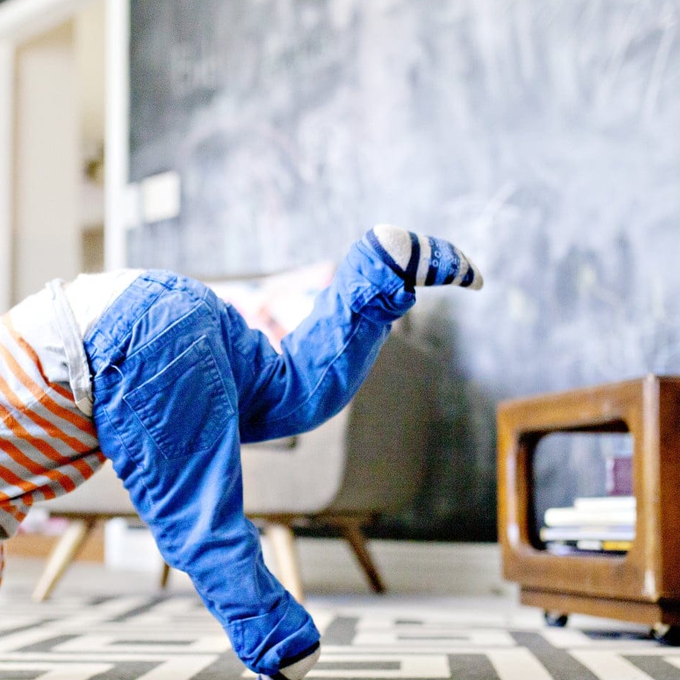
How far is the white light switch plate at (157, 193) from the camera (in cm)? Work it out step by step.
Edge pixels: (160, 173), (160, 221)
Real span ≈ 14.8 cm
Apparent span = 221 − 173 = 48 px
Focal length ≈ 1120 px
Depth = focal length × real span ÷ apparent span = 1120 × 14.8 ÷ 48 = 345.3 cm
